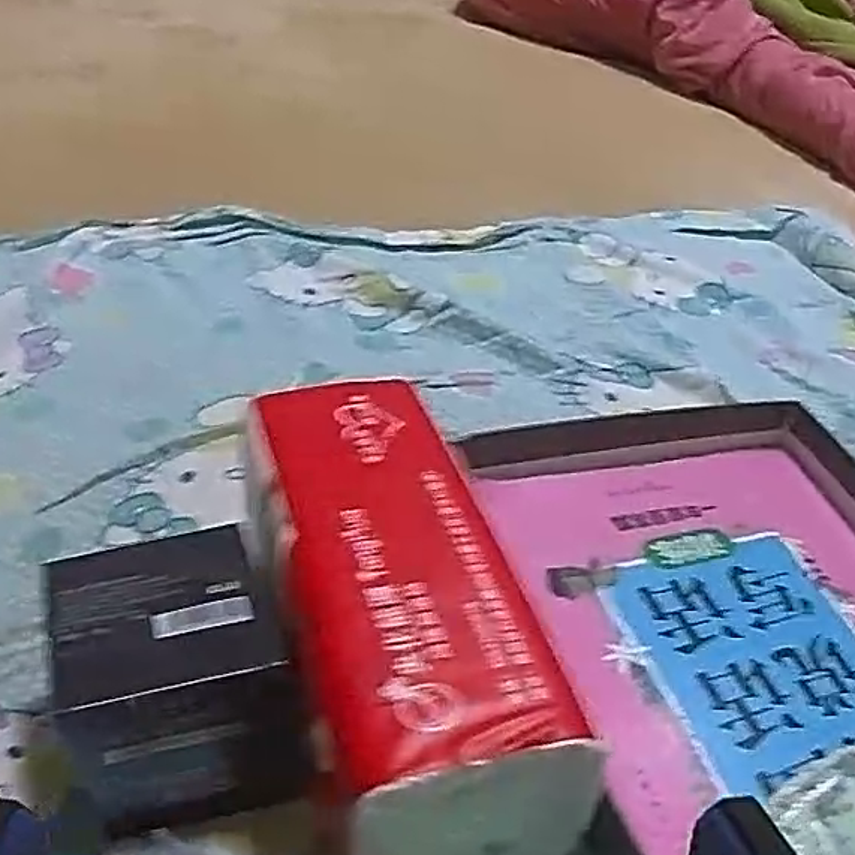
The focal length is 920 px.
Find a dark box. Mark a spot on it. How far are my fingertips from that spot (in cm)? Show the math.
Where the fingertips would meet: at (374, 798), depth ≈ 13.1 cm
Dark box: at (172, 671), depth ≈ 27.5 cm
Forward = object depth - fingertip depth = 27.5 - 13.1 = 14.4 cm
Right of the fingertips ≈ -6.2 cm
Down from the fingertips ≈ -0.1 cm
Distance = √(forward² + right² + down²) = √(14.4² + (-6.2)² + (-0.1)²) = 15.7 cm
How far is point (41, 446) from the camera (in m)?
0.442
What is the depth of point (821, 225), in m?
0.680
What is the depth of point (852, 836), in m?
0.264
